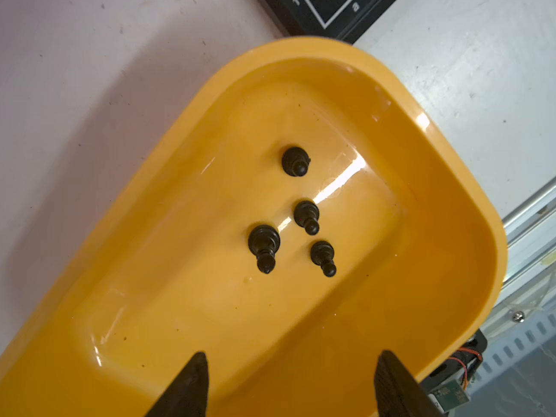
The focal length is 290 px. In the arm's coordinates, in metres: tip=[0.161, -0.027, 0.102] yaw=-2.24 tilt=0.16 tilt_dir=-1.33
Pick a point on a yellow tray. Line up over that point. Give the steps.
Yellow tray: at (187, 311)
Going straight down, the gripper lands at: (274, 267)
Error right in the image ≈ -0.057 m
Error up in the image ≈ -0.045 m
Image right, in the arm's axes = (cos(yaw), sin(yaw)) = (cos(-2.24), sin(-2.24)) = (-0.620, -0.784)
Image up, in the arm's axes = (-sin(yaw), cos(yaw)) = (0.784, -0.620)
Move = error right * image right + error up * image up = -0.057 * (-0.620, -0.784) + (-0.045) * (0.784, -0.620) = (0.000, 0.073) m
New position = tip + move = (0.161, -0.027) + (0.000, 0.073) = (0.161, 0.046) m
Distance to move = sqrt(0.000^2 + 0.073^2) = 0.073 m
Already lined up (within 0.02 m)? 0.073 >= 0.02, so no
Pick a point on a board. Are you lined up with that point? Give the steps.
Board: at (322, 2)
Going straight down, the gripper lands at: (274, 267)
Error right in the image ≈ 0.025 m
Error up in the image ≈ 0.118 m
Image right, in the arm's axes = (cos(yaw), sin(yaw)) = (cos(-2.24), sin(-2.24)) = (-0.620, -0.784)
Image up, in the arm's axes = (-sin(yaw), cos(yaw)) = (0.784, -0.620)
Move = error right * image right + error up * image up = 0.025 * (-0.620, -0.784) + 0.118 * (0.784, -0.620) = (0.077, -0.093) m
New position = tip + move = (0.161, -0.027) + (0.077, -0.093) = (0.238, -0.120) m
Distance to move = sqrt(0.077^2 + (-0.093)^2) = 0.121 m
Lined up (within 0.02 m)? 0.121 >= 0.02, so no
